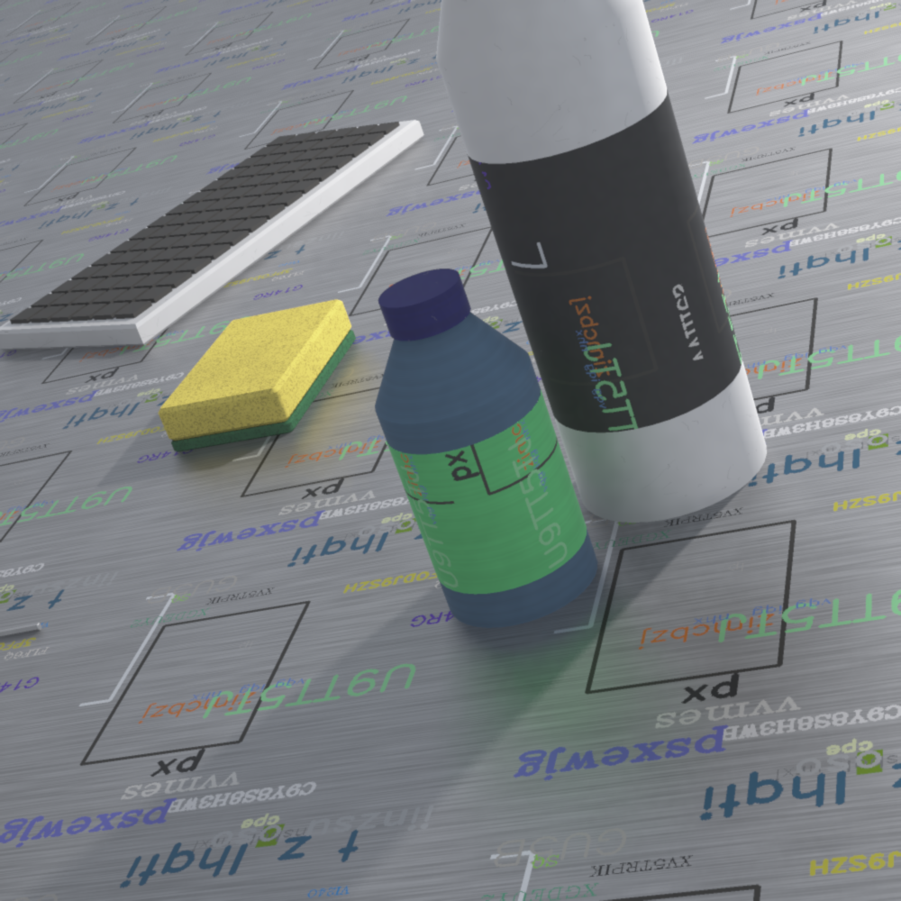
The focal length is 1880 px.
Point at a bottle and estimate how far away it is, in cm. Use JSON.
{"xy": [478, 459], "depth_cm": 65.1}
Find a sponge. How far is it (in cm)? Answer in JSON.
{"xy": [258, 377], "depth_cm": 91.5}
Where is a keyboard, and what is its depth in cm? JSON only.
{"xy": [206, 240], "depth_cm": 117.6}
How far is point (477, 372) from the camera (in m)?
0.647
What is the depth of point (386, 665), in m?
0.684
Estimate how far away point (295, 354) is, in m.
0.926
